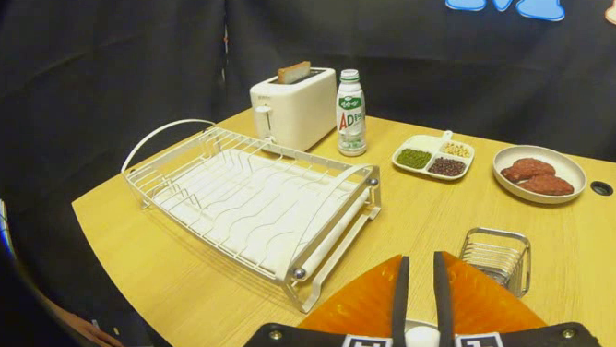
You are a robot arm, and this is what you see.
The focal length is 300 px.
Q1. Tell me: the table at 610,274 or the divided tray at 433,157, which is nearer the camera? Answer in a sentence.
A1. Looking at the table at 610,274 and the divided tray at 433,157, the camera sits closer to the table.

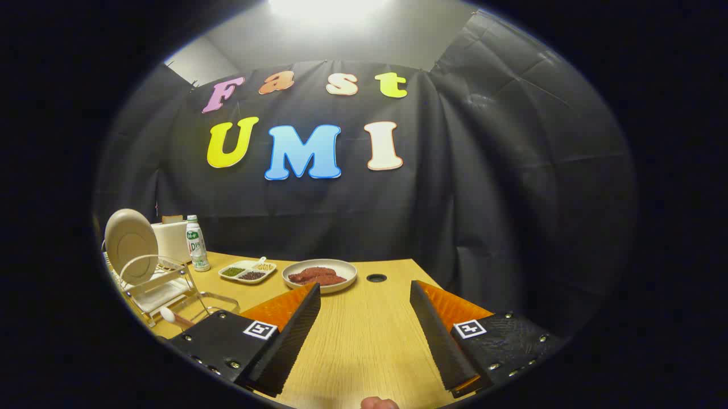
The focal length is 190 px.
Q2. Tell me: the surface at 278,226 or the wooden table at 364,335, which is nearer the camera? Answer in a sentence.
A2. Looking at the surface at 278,226 and the wooden table at 364,335, the camera sits closer to the wooden table at 364,335.

